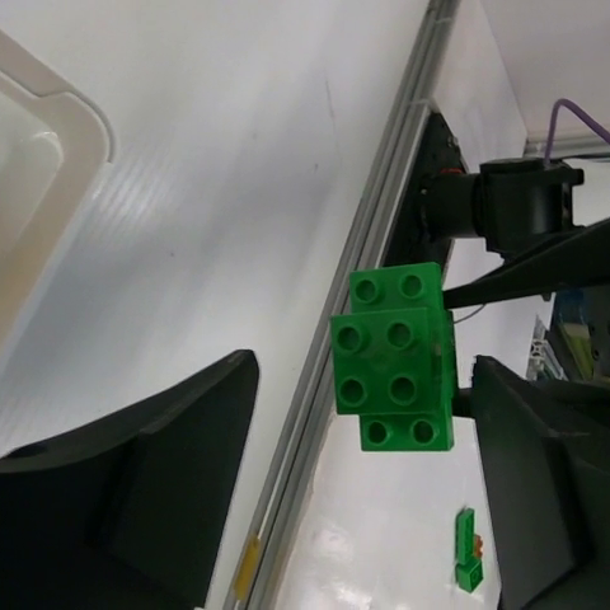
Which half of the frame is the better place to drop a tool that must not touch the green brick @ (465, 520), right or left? left
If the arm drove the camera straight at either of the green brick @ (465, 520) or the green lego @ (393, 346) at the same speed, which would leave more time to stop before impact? the green brick
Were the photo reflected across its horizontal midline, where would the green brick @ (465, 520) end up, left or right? right
